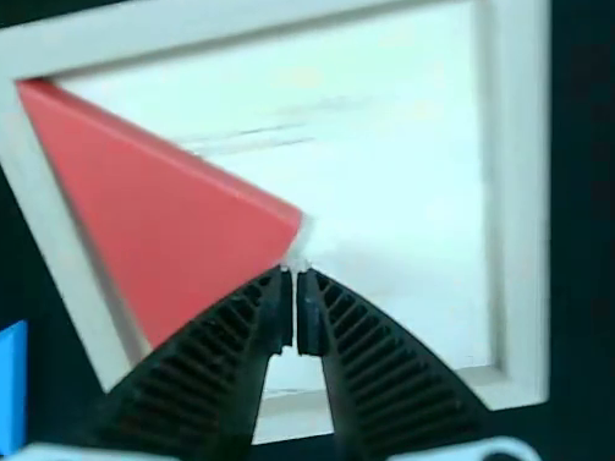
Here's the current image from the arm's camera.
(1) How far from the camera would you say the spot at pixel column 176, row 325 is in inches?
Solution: 6.1
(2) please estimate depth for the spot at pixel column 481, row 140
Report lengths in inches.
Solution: 5.2
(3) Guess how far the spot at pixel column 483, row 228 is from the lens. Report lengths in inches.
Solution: 5.6
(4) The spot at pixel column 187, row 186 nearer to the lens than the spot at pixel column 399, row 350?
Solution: no
